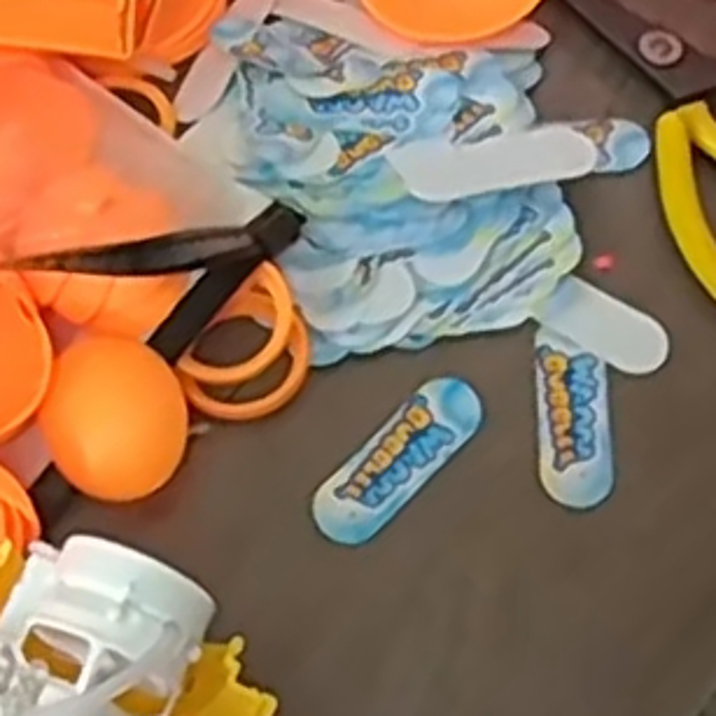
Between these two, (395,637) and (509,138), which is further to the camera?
(509,138)

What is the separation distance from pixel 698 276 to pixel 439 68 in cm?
9.0

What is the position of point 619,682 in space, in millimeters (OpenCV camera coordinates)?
(59, 73, 318)

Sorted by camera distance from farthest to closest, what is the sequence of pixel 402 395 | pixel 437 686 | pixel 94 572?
pixel 402 395 → pixel 437 686 → pixel 94 572

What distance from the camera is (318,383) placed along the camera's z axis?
1.142 feet

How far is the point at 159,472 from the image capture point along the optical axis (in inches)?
12.77

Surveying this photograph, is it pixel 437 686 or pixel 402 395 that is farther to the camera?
pixel 402 395

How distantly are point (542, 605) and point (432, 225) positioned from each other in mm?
101

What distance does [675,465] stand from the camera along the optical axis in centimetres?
34.3

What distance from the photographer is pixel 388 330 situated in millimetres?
352

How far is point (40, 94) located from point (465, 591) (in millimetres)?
167

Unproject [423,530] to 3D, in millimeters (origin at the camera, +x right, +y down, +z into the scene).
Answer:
(16, 42, 334)

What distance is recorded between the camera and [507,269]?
360 mm

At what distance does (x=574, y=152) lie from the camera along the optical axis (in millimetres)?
366

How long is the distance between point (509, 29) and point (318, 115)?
67mm

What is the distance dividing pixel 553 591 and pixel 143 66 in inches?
7.12

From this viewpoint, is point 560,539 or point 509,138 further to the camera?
point 509,138

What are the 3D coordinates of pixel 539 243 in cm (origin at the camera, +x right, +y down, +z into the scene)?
(4.8, -3.0, 36.3)

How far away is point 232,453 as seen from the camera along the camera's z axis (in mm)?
340

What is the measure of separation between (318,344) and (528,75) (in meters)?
0.106

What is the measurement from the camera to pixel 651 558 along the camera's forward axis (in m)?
0.331

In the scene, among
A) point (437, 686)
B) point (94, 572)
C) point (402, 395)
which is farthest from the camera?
point (402, 395)

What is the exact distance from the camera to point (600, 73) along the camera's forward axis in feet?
1.301
